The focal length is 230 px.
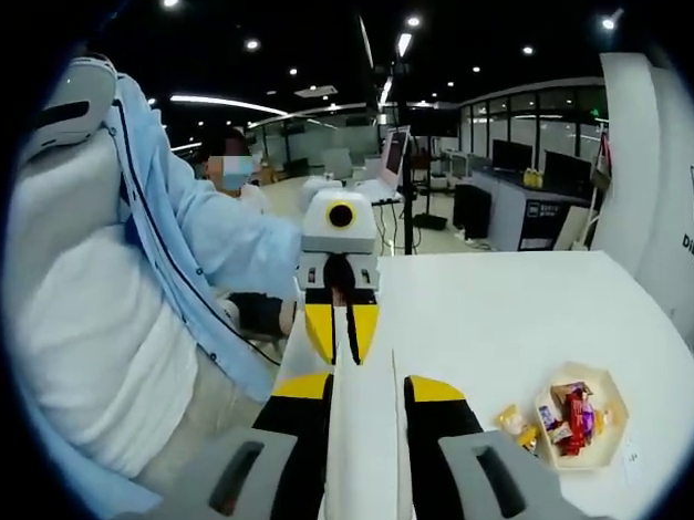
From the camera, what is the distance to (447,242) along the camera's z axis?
2416mm

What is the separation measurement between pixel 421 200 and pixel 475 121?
3.205 meters

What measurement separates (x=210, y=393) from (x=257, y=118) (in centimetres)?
625.7

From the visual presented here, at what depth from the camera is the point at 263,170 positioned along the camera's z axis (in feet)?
16.293

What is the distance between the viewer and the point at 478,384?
0.286 meters

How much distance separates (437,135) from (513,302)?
2384 mm

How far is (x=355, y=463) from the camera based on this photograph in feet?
0.708

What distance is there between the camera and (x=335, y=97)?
4.516m

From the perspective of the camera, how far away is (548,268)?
521 mm

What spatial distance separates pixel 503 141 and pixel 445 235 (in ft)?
4.650

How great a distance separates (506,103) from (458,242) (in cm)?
380.1

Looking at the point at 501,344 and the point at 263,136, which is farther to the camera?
the point at 263,136

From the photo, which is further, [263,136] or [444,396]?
[263,136]

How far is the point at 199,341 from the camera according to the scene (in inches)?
10.11

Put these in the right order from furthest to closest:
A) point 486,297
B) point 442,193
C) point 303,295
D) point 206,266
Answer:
point 442,193 > point 486,297 > point 206,266 > point 303,295

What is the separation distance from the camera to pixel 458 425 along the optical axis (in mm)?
56

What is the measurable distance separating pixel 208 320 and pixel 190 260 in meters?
0.084

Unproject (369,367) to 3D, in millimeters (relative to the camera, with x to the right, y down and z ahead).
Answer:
(35, 179, 357)

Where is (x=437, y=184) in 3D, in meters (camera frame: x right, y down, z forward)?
(1.720, -1.482, 4.096)

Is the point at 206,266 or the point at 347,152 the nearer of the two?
the point at 206,266

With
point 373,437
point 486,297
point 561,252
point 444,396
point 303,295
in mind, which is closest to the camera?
point 444,396

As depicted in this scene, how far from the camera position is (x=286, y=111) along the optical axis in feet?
15.712

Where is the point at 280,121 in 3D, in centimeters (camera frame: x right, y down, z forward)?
(-166.2, -337.9, 479.9)
